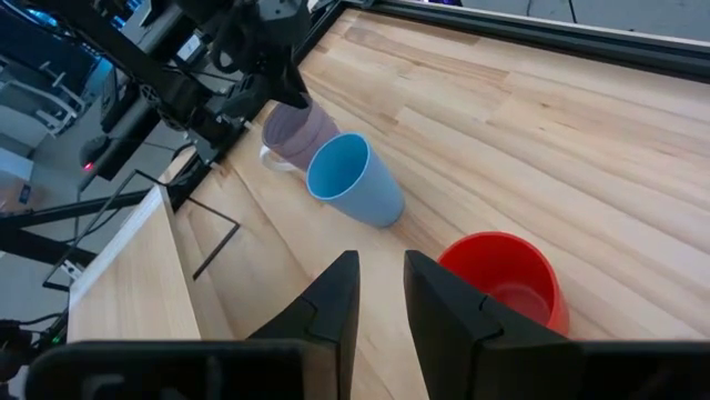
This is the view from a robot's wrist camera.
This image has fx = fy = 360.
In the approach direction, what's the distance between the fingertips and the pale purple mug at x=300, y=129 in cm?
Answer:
About 34.5 centimeters, forward only.
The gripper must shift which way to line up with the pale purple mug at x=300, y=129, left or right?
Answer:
For the pale purple mug at x=300, y=129, it's left.
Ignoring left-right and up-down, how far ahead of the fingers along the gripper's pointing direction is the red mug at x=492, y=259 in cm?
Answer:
About 15.5 centimeters, forward only.
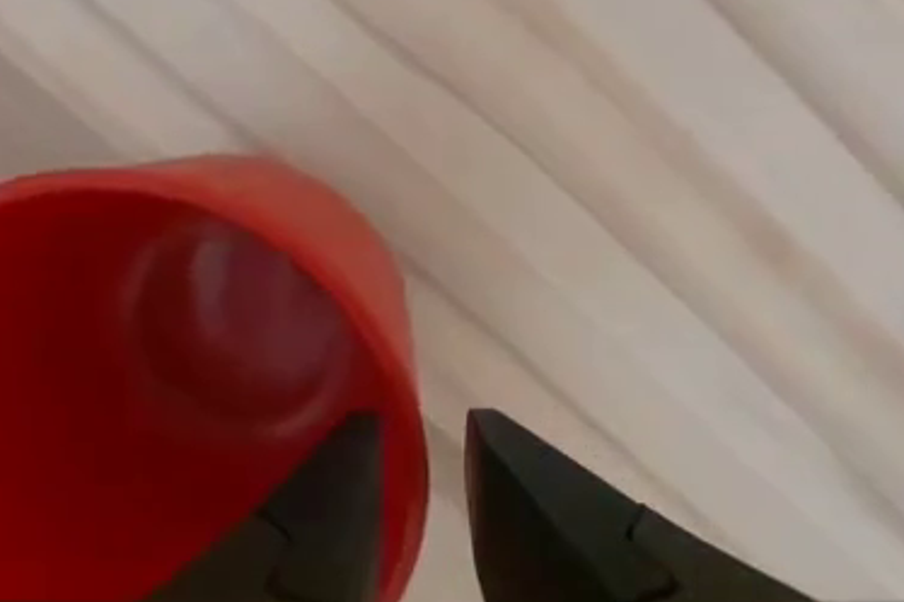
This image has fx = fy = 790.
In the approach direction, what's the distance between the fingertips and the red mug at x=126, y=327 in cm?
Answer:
About 7.5 centimeters, forward only.
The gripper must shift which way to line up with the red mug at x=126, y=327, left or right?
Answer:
For the red mug at x=126, y=327, it's left.
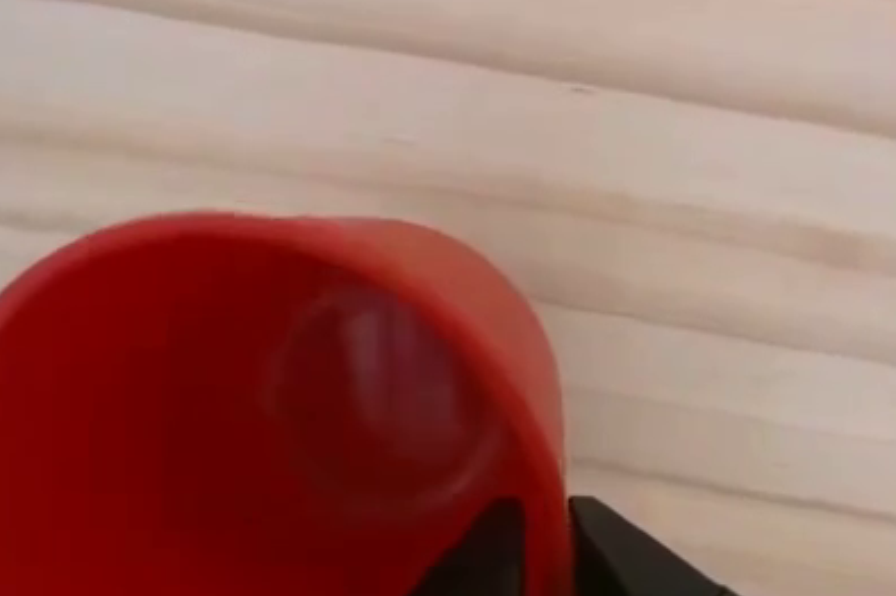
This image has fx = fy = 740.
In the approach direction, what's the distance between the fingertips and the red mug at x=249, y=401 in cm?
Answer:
About 5.4 centimeters, forward only.
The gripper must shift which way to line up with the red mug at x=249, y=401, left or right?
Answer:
For the red mug at x=249, y=401, it's left.
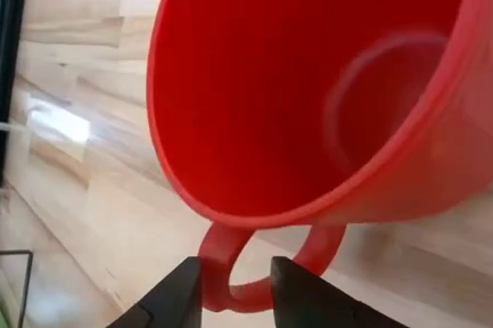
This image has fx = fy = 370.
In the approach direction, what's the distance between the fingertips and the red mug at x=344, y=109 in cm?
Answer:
About 5.4 centimeters, forward only.
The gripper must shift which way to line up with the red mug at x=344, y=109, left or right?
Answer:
For the red mug at x=344, y=109, it's right.
